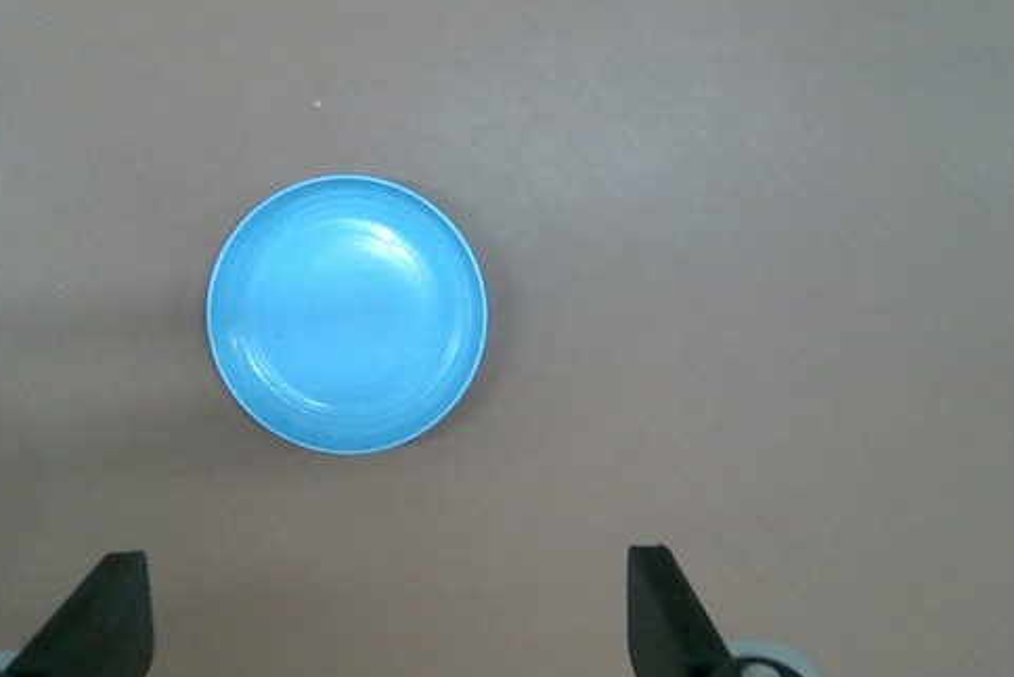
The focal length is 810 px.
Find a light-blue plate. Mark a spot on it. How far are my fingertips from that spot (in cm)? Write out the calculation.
Where the fingertips would meet: pixel (389, 562), depth ≈ 16.4 cm
Light-blue plate: pixel (346, 317), depth ≈ 58.7 cm
Ahead = object depth − fingertip depth = 58.7 − 16.4 = 42.3 cm
Right of the fingertips ≈ -5.9 cm
Down from the fingertips ≈ -2.4 cm
Distance = √(ahead² + right² + down²) = √(42.3² + (-5.9)² + (-2.4)²) = 42.8 cm
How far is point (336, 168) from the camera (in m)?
0.586
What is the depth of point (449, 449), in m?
0.600
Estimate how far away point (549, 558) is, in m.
0.606
